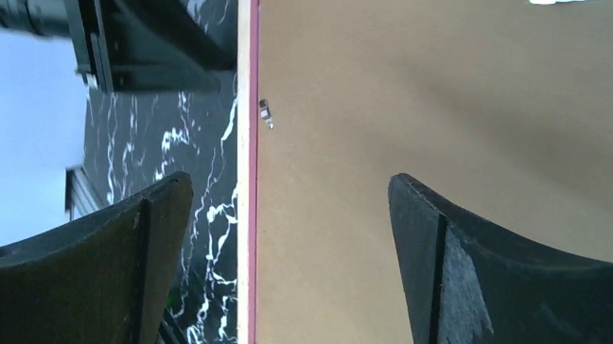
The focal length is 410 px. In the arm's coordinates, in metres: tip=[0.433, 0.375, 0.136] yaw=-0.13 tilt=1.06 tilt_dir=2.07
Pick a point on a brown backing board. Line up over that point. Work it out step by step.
Brown backing board: pixel (533, 104)
Spot straight below the gripper: (430, 151)
Offset right in the image ~ 0.049 m
Offset up in the image ~ 0.026 m
Image right, in the arm's axes = (cos(yaw), sin(yaw)) = (cos(-0.13), sin(-0.13)) = (0.992, -0.130)
Image up, in the arm's axes = (-sin(yaw), cos(yaw)) = (0.130, 0.992)
Move = offset right * image right + offset up * image up = 0.049 * (0.992, -0.130) + 0.026 * (0.130, 0.992) = (0.052, 0.019) m
Target = tip + move = (0.433, 0.375) + (0.052, 0.019) = (0.485, 0.394) m
Distance to move = sqrt(0.052**2 + 0.019**2) = 0.055 m
Lined up to begin with (within 0.02 m)? 0.055 >= 0.02, so no
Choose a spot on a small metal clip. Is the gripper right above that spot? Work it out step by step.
Small metal clip: pixel (265, 113)
Spot straight below the gripper: (430, 151)
Offset right in the image ~ -0.135 m
Offset up in the image ~ 0.016 m
Image right, in the arm's axes = (cos(yaw), sin(yaw)) = (cos(-0.13), sin(-0.13)) = (0.992, -0.130)
Image up, in the arm's axes = (-sin(yaw), cos(yaw)) = (0.130, 0.992)
Move = offset right * image right + offset up * image up = -0.135 * (0.992, -0.130) + 0.016 * (0.130, 0.992) = (-0.132, 0.033) m
Target = tip + move = (0.433, 0.375) + (-0.132, 0.033) = (0.301, 0.408) m
Distance to move = sqrt((-0.132)**2 + 0.033**2) = 0.136 m
Lined up (within 0.02 m)? 0.136 >= 0.02, so no
